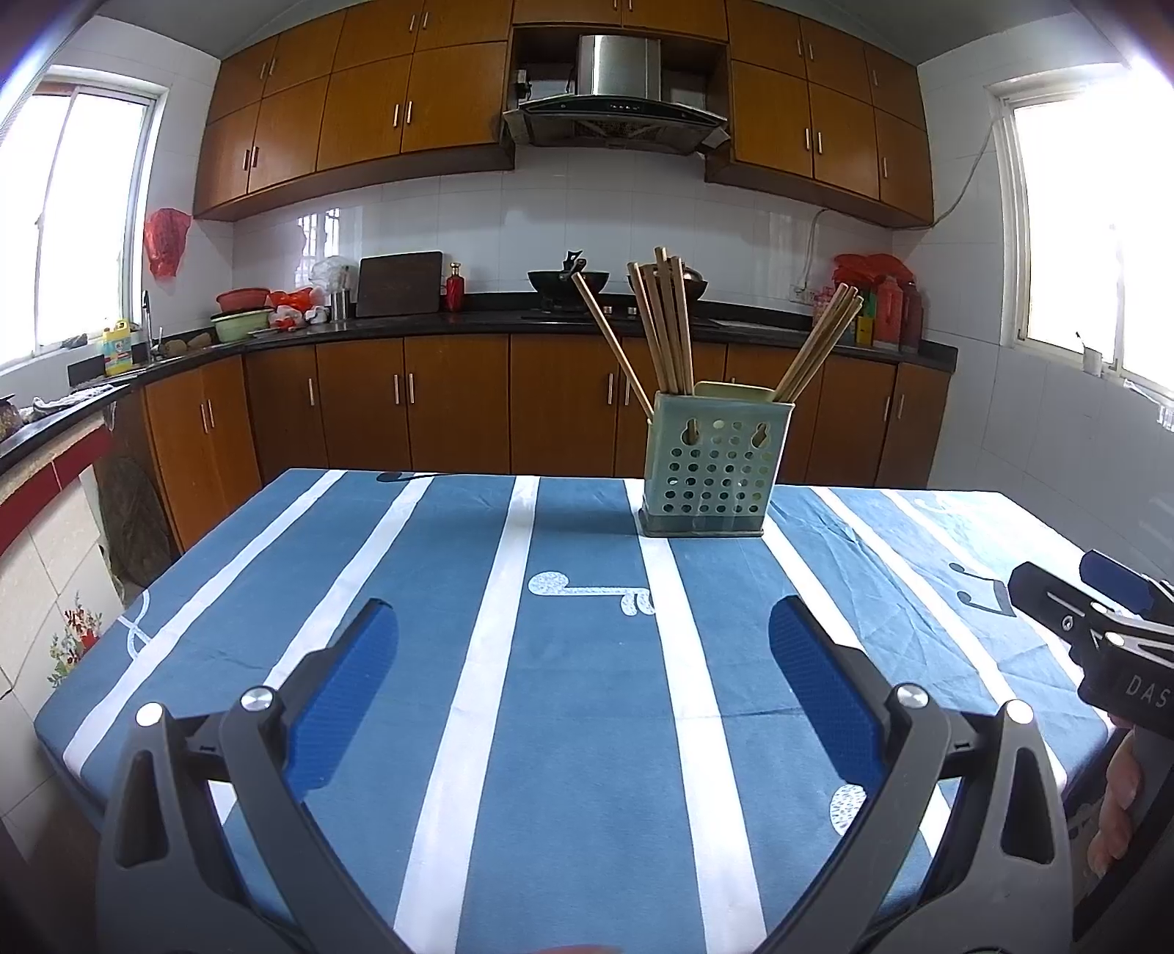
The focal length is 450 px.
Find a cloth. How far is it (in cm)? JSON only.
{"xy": [585, 750], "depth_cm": 21.4}
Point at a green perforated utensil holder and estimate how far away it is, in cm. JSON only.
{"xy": [715, 442], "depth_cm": 40.1}
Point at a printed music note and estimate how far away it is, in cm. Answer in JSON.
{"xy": [548, 584], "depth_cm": 35.8}
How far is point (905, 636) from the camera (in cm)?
28.7
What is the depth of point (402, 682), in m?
0.248
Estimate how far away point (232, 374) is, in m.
1.358
